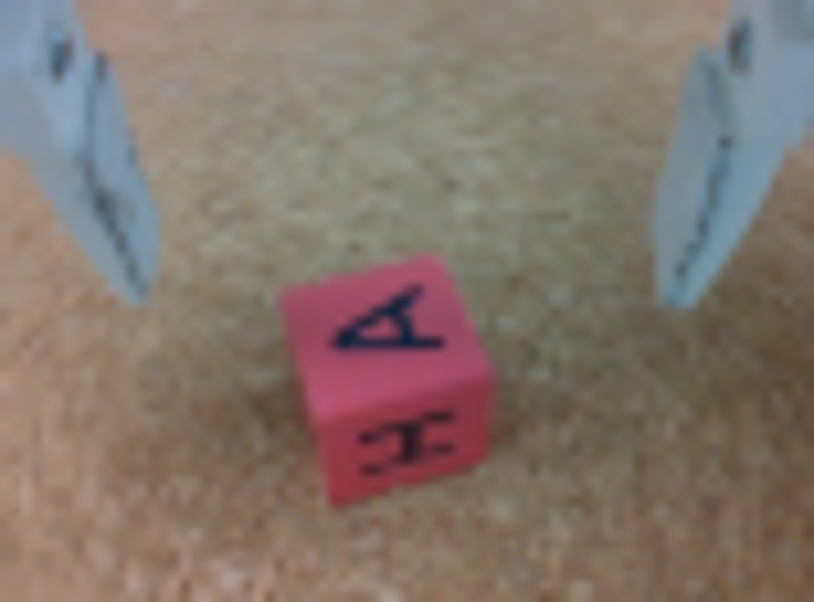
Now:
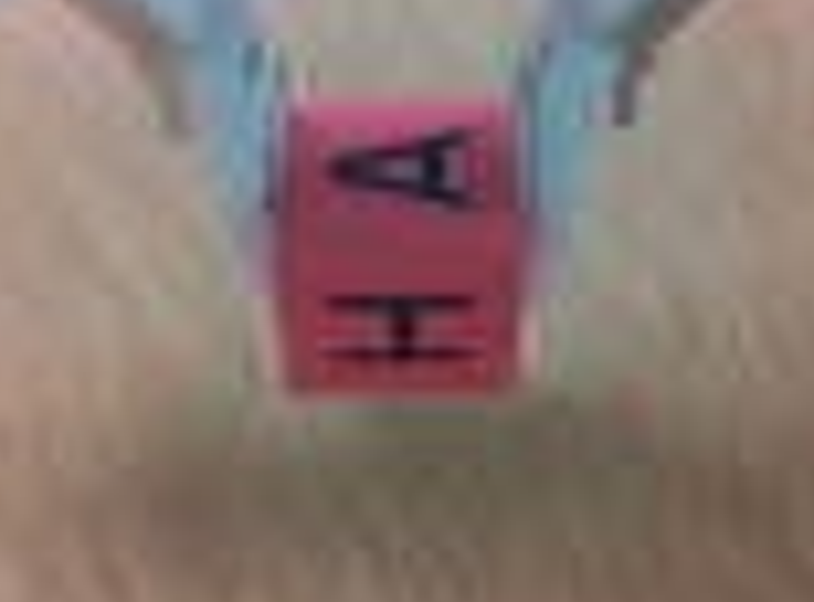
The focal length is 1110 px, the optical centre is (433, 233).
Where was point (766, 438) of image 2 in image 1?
[568, 274]
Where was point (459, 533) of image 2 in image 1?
hidden
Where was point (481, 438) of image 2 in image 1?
hidden
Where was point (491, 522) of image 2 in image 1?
hidden
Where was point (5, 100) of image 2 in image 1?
out of view
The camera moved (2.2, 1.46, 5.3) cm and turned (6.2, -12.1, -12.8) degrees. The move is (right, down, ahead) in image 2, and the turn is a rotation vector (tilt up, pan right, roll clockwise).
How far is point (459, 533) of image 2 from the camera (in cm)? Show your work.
Match in image 1: hidden, so can't triangulate
Estimated depth ≈ 18.4 cm
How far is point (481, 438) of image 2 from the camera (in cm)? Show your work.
Match in image 1: hidden, so can't triangulate
Estimated depth ≈ 19.8 cm
